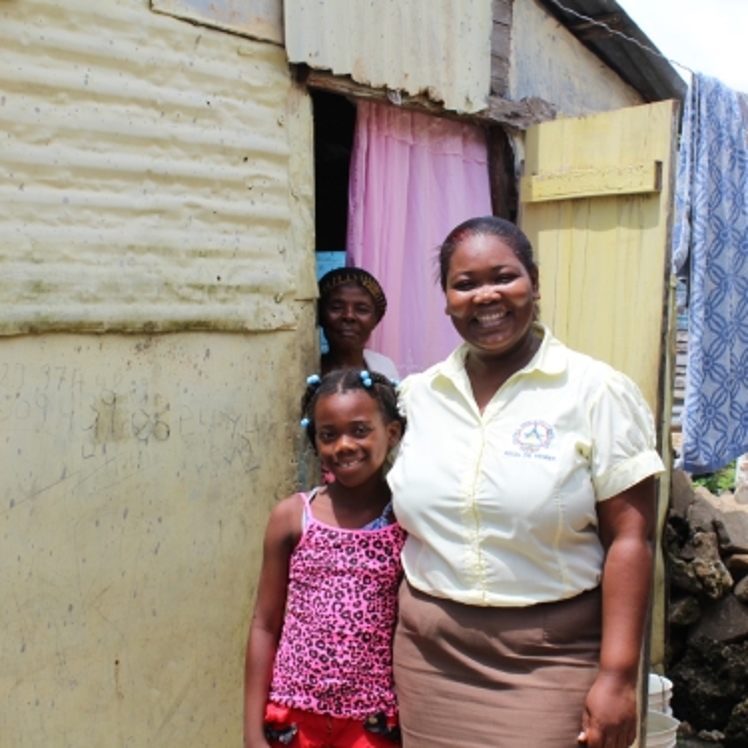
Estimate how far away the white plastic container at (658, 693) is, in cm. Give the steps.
Edges: (660, 674), (659, 713)
Real size ≈ 16.6 cm
Size in pixels = √((660 - 659)² + (713 - 674)²) = 39 px
Focal length ≈ 1020 px
Depth = focal length × real size / size in pixels = 1020 × 16.6 / 39 = 434.2 cm
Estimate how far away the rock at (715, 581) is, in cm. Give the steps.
Edges: (701, 557), (717, 599)
Real size ≈ 24.8 cm
Size in pixels = √((717 - 701)² + (599 - 557)²) = 45 px
Depth = focal length × real size / size in pixels = 1020 × 24.8 / 45 = 562.1 cm
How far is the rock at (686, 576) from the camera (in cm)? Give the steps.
Edges: (689, 561), (690, 593)
Real size ≈ 17.9 cm
Size in pixels = √((690 - 689)² + (593 - 561)²) = 32 px
Depth = focal length × real size / size in pixels = 1020 × 17.9 / 32 = 570.6 cm
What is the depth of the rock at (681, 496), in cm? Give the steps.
Edges: (681, 469), (679, 518)
Real size ≈ 29.3 cm
Size in pixels = √((681 - 679)² + (518 - 469)²) = 49 px
Depth = focal length × real size / size in pixels = 1020 × 29.3 / 49 = 609.9 cm
